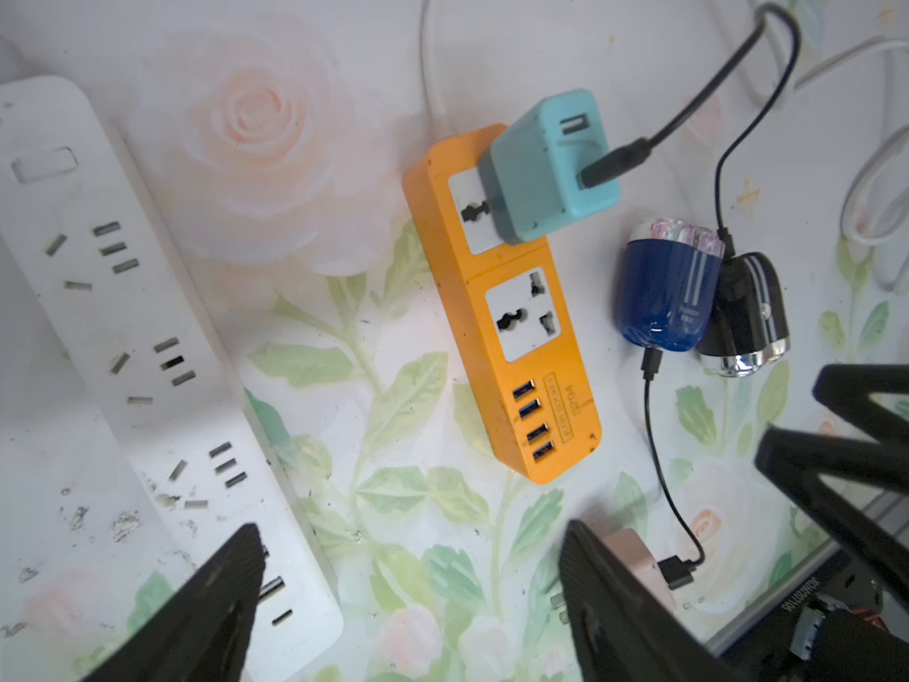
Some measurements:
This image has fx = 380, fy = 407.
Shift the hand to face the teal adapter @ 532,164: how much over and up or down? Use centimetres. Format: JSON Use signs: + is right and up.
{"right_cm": 4.3, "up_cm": 7.5}
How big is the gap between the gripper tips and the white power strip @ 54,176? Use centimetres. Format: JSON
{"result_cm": 15.7}
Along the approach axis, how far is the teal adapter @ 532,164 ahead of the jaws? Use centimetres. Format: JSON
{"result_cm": 8.9}
